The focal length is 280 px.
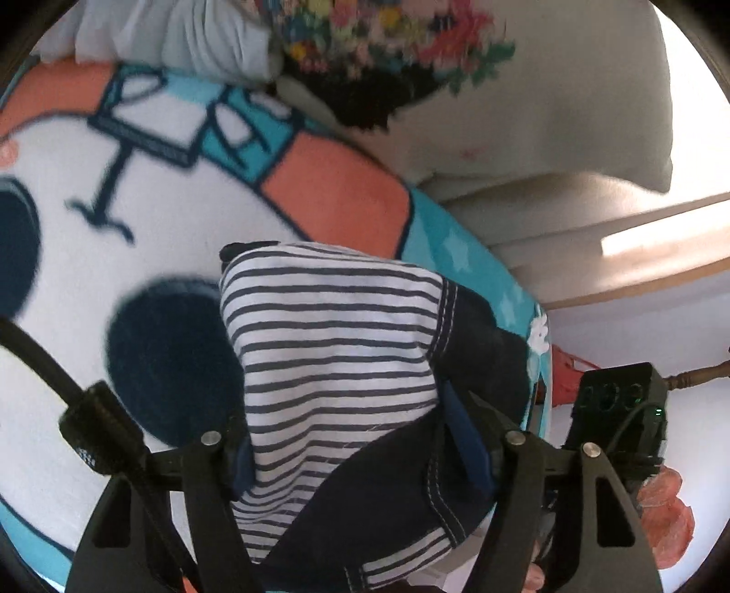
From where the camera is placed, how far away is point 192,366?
0.402ft

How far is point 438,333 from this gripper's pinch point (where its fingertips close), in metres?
0.04

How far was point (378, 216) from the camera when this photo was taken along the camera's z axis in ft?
0.75

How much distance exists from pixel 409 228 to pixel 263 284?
19.2 cm

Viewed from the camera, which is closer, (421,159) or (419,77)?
(419,77)

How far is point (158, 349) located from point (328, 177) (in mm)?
169

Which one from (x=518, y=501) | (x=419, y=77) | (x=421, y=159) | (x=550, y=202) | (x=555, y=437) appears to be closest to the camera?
(x=518, y=501)

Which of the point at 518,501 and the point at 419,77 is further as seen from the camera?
the point at 419,77

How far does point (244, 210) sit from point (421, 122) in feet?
0.42

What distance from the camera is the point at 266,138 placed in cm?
16.7

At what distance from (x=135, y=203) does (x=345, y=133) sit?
16.7cm

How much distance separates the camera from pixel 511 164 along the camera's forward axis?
0.18 m

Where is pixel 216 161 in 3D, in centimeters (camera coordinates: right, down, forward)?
(-9.3, -9.3, 14.3)

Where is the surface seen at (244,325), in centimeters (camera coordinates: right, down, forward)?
(-3.9, 0.7, 8.7)

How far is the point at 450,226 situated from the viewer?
312 mm

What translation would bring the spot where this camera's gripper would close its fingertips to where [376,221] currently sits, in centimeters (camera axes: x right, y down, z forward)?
(1.1, -10.5, 9.6)

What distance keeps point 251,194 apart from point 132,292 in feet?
0.31

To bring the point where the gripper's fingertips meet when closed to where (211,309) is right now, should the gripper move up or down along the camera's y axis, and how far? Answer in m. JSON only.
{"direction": "up", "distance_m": 0.033}

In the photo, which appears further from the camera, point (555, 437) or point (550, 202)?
point (555, 437)

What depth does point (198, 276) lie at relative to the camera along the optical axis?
132 millimetres

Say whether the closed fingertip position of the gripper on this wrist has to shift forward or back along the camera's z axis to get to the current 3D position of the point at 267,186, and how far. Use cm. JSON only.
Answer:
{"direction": "forward", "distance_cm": 3.5}

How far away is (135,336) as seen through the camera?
105 millimetres

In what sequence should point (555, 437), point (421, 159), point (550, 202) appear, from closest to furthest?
point (421, 159), point (550, 202), point (555, 437)

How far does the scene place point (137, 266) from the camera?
11.0cm

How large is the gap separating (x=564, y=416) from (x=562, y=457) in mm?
907

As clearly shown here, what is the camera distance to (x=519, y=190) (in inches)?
10.68

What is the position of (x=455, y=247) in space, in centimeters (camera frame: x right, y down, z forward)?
(10.9, -6.9, 31.1)
